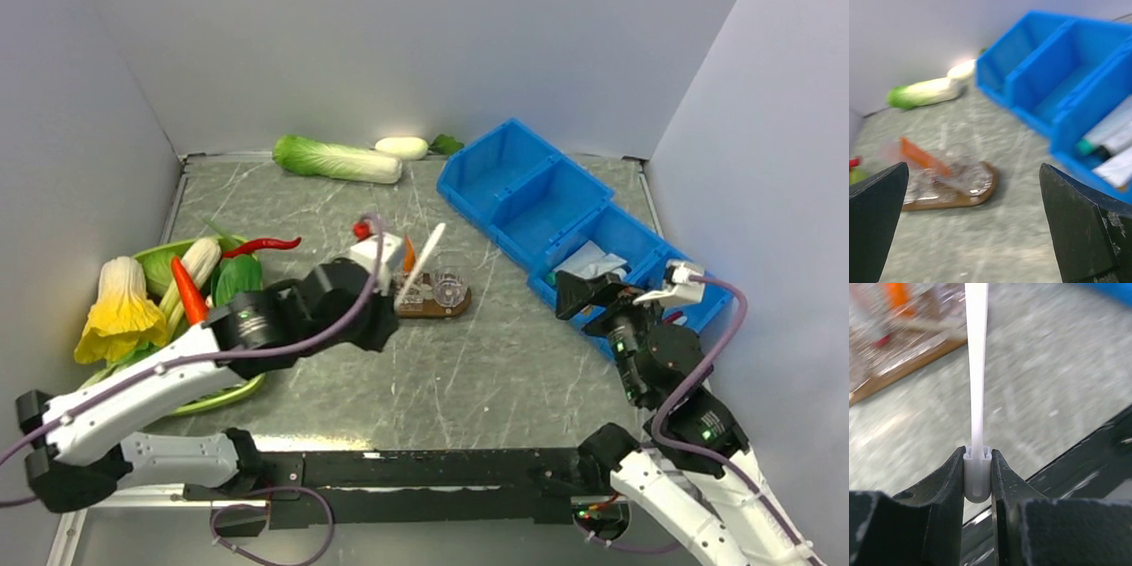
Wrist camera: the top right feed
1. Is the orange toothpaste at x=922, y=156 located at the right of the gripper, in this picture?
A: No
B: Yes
A
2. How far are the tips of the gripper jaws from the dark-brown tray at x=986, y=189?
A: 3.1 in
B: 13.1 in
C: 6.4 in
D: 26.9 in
B
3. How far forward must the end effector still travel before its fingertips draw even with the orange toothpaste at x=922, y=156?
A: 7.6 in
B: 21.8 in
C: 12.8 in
A
